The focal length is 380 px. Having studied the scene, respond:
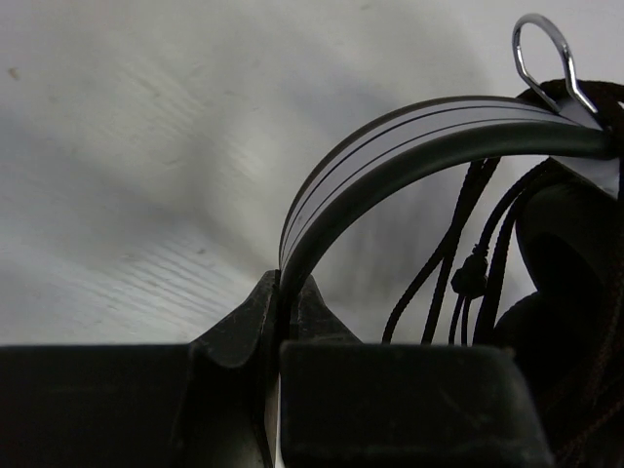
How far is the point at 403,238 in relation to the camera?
26.0cm

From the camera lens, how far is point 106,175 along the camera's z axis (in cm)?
15.9

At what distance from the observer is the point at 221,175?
184mm

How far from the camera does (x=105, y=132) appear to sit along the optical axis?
15.4 cm

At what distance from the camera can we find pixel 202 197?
0.599 feet

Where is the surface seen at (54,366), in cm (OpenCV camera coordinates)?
(-2.2, 1.2, 3.4)

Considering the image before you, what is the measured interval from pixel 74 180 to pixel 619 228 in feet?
0.635

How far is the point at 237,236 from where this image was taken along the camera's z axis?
0.198 meters

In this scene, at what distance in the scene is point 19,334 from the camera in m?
0.160

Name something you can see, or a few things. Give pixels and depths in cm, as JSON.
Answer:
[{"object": "single headband", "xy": [409, 136], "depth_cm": 10.7}]

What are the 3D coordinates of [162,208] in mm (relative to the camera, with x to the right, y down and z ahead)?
(-65, -14, 175)

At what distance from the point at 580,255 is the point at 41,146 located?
0.208 meters

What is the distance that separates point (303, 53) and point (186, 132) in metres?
0.070

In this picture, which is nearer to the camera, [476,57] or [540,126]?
[540,126]

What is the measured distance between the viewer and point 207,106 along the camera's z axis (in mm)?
171

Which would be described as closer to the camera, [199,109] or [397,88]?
[199,109]

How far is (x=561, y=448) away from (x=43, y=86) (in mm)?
234

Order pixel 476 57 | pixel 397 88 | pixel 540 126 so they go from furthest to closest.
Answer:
pixel 476 57 > pixel 397 88 > pixel 540 126
